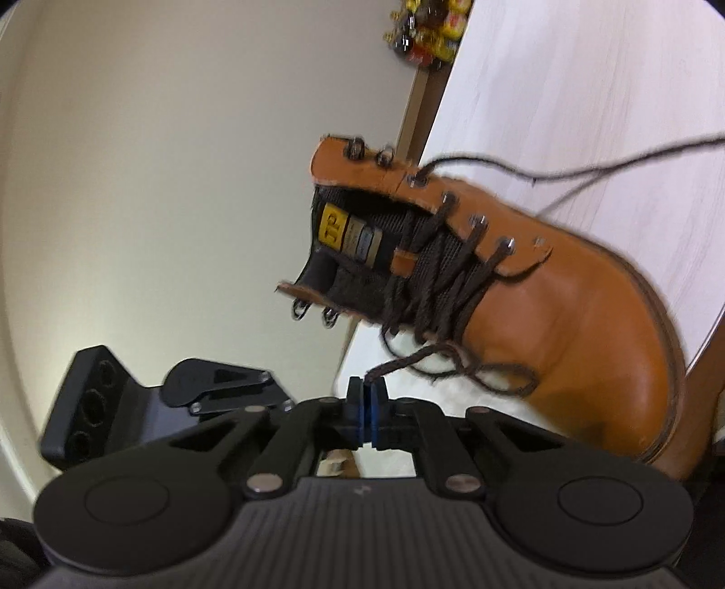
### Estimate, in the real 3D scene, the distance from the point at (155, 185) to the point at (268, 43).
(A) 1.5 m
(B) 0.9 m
B

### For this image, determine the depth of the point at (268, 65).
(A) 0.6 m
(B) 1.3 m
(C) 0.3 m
B

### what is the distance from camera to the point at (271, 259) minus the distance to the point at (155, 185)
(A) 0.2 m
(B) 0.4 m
B

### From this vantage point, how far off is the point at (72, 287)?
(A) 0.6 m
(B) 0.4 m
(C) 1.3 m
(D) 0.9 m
C

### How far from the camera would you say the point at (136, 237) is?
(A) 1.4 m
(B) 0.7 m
A

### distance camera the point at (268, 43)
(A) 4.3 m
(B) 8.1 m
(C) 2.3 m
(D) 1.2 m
D

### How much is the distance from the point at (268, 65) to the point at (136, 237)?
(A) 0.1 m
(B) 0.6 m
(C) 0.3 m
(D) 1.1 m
D

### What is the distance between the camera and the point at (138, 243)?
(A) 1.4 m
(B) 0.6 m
A

